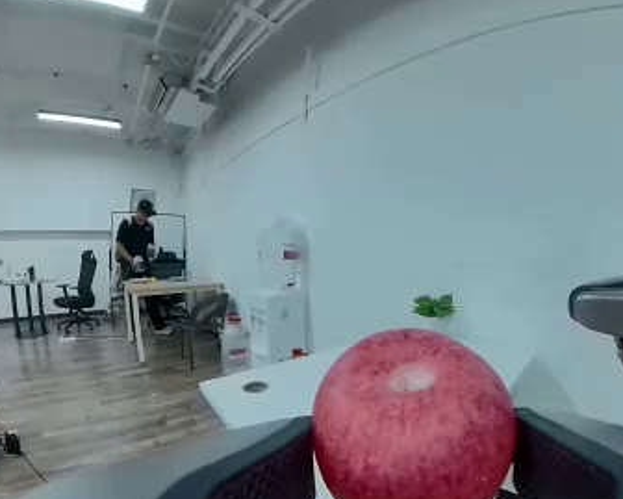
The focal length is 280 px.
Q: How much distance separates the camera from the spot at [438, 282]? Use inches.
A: 45.0 in
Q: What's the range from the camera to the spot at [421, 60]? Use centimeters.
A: 130.8 cm
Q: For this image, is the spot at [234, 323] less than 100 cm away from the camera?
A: no
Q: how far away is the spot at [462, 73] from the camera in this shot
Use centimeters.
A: 110.3 cm
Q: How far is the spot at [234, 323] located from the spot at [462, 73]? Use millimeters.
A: 2580 mm
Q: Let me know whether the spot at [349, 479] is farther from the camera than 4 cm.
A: yes
